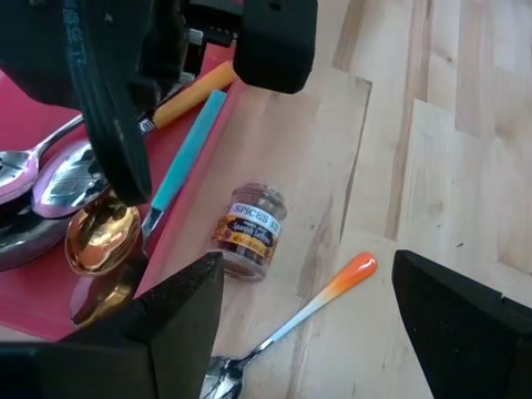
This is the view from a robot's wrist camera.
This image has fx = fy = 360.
<question>Drawing a vertical divider line midway between the spice jar and the gold spoon at column 101, row 235, which side of it is the spice jar on, left or right?</question>
<answer>right</answer>
<question>In a top-bottom mirrored copy of this photo, which side shows the gold spoon at column 101, row 235, left or right?</question>
<answer>left</answer>
